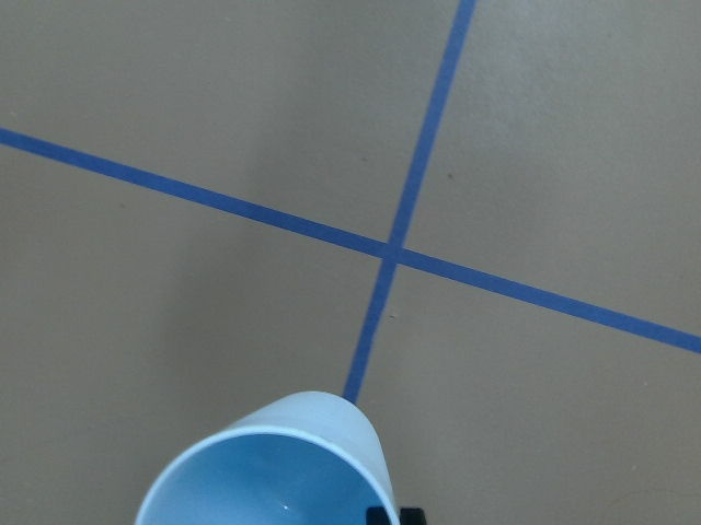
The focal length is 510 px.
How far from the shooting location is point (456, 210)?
0.297 metres

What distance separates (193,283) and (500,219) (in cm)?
18.7

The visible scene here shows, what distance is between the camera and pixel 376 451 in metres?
0.201

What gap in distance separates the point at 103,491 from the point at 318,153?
246mm

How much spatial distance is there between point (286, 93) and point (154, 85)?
80 millimetres

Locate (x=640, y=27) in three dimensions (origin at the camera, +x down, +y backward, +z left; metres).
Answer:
(-0.134, -0.290, -0.167)

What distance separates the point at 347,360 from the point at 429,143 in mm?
137

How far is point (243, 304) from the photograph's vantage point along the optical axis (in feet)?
0.998

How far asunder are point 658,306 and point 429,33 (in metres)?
0.208

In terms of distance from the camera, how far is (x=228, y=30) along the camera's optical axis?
0.992 feet

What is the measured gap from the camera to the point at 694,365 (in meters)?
0.291

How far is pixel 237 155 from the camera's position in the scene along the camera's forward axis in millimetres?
303

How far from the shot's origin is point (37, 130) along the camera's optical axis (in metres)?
0.309

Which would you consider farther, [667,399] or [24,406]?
[24,406]

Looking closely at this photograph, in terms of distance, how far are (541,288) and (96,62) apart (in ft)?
0.982

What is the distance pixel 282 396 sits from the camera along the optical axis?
0.305 m

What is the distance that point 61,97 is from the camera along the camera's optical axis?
12.13 inches

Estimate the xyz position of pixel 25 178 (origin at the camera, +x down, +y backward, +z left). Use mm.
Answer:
(-51, -310, 200)

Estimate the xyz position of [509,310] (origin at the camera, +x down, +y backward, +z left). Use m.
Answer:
(0.029, -0.296, -0.093)
